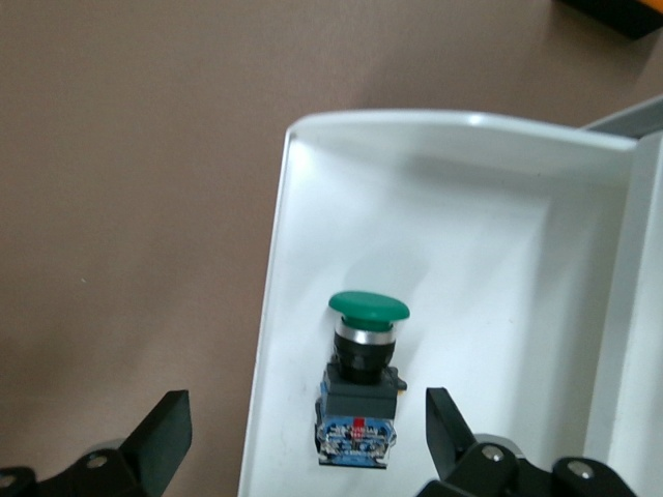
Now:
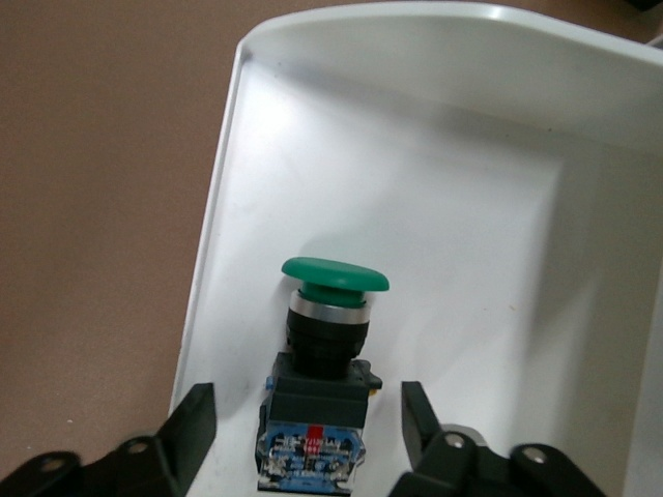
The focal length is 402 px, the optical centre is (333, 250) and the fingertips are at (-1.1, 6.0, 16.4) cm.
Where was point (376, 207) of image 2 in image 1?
[397, 248]
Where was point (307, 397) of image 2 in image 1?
[351, 397]
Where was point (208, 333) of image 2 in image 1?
[274, 351]
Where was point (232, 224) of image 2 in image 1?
[288, 269]
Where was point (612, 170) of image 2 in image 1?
[593, 205]
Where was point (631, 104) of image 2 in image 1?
[598, 165]
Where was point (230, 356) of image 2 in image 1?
[291, 366]
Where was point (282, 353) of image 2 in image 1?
[330, 364]
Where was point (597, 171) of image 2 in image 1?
[580, 207]
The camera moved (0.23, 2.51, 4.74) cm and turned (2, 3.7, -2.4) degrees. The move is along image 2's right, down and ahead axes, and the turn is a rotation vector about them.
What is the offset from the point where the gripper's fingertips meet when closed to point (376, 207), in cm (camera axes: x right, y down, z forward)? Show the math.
Match in image 1: (397, 248)
Lens distortion: small
Without the rotation = (397, 248) rotated by (-2, -3.7, 2.4) degrees = (370, 264)
Disparity in y = 264 - 207 = 57 px
Pixels from centre = 264 - 250 = 14 px
Depth = (focal length · move down - pixels from centre · move ahead) / disparity = (402 · 2.51 - 14 · 4.74) / 57 = (1009.02 - 66.36) / 57 = 942.66 / 57 = 16.5 cm
Right of the camera = (x - centre x) · depth / focal length = (376 - 333) · 16.5 / 402 = 1.8 cm
Down from the camera = (y - centre y) · depth / focal length = (207 - 250) · 16.5 / 402 = -1.8 cm
From the fingertips = (right, down, depth) - fingertips = (1.8, -1.8, 16.5) - (-1.1, 6.0, 16.4) = (2.9, -7.8, 0.1) cm
Between the fingers? no
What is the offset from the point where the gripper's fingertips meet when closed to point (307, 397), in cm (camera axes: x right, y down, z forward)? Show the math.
Match in image 1: (351, 397)
Lens distortion: small, but the point shifts too little to triangulate reliably
Estimated depth ≈ 13.2 cm
Right of the camera = (x - centre x) · depth / focal length = (307 - 333) · 13.2 / 402 = -0.9 cm
Down from the camera = (y - centre y) · depth / focal length = (397 - 250) · 13.2 / 402 = 4.8 cm
From the fingertips = (right, down, depth) - fingertips = (-0.9, 4.8, 13.2) - (-1.1, 6.0, 16.4) = (0.2, -1.2, -3.2) cm
Between the fingers? maybe
